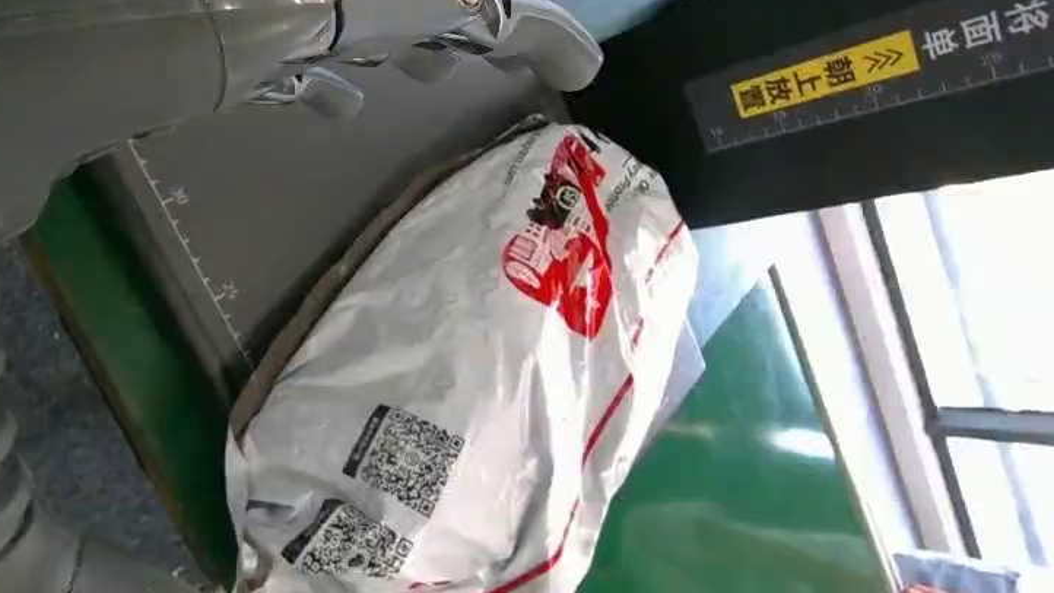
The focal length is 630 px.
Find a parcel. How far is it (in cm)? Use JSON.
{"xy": [473, 376], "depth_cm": 27.3}
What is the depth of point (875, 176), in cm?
34.0
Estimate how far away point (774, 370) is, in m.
0.700
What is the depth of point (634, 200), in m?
0.384
